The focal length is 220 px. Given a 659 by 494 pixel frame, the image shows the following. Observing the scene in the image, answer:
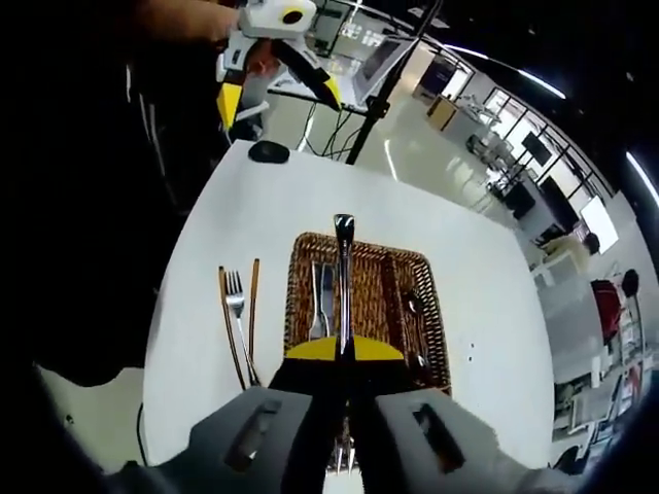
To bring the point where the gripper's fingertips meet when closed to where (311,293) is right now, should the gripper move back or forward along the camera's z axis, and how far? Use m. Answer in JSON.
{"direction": "forward", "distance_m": 0.206}

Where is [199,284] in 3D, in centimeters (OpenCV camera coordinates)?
(-21.6, 6.7, 27.4)

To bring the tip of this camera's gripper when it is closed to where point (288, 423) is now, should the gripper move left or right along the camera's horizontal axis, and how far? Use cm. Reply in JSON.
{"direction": "left", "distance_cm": 2.6}

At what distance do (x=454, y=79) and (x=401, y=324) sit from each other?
23.146 ft

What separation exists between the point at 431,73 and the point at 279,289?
276.54 inches

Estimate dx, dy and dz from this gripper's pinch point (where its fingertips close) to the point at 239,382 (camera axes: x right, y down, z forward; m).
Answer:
(-0.148, 0.135, 0.094)

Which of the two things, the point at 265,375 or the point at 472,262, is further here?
the point at 472,262

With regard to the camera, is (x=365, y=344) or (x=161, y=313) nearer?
(x=365, y=344)

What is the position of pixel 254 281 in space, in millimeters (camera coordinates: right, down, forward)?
(-134, 64, 315)

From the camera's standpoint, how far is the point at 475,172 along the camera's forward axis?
3.61 m

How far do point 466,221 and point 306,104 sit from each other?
3.00 meters

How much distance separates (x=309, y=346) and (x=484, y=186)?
4393 mm

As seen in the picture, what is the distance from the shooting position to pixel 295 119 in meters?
2.33

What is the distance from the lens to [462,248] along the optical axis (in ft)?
1.81

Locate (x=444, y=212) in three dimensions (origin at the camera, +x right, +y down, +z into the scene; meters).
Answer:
(0.318, -0.086, 0.617)

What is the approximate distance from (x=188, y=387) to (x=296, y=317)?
0.20 m

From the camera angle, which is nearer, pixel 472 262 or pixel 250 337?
pixel 250 337

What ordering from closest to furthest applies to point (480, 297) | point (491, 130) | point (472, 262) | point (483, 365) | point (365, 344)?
point (365, 344), point (483, 365), point (480, 297), point (472, 262), point (491, 130)

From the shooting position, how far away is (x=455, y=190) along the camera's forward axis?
2.73m

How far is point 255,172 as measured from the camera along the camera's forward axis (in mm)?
446

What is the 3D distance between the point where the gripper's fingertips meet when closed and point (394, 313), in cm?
23.3

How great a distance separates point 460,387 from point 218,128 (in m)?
1.05

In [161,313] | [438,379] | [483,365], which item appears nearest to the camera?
[161,313]

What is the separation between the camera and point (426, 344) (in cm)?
33.9

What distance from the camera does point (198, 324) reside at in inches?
9.47

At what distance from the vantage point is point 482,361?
36.8 cm

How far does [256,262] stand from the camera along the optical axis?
0.33 m
